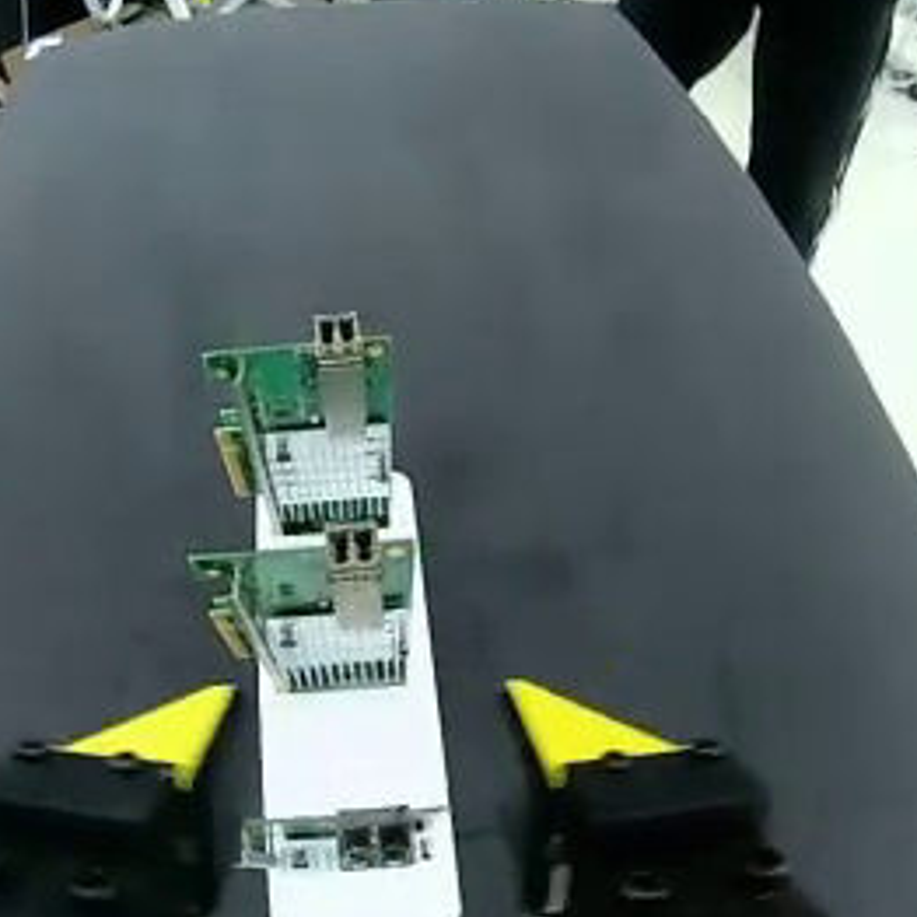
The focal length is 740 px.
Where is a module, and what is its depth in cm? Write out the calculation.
Location: (302, 435)
Edges: (214, 432), (389, 415)
Apparent size = √((389 - 214)² + (432 - 415)²) = 176 px
Physical size ≈ 6.9 cm
Distance from the camera = focal length × physical size / apparent size = 740 × 6.9 / 176 = 29.0 cm
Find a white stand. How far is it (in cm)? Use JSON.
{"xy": [341, 750], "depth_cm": 30.6}
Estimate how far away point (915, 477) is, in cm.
37.1
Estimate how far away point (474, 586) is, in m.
0.35
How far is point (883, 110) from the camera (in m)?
2.09
